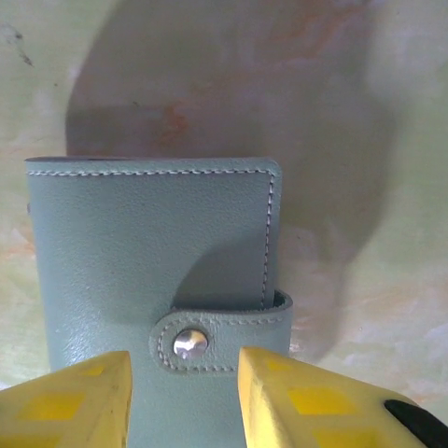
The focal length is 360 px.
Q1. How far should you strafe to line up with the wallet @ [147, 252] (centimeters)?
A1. 1.0 centimetres left

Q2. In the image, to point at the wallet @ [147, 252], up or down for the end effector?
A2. up

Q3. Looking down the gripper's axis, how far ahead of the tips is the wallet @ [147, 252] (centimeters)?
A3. 2.1 centimetres

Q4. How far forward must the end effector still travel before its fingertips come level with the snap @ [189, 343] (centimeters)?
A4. 1.2 centimetres

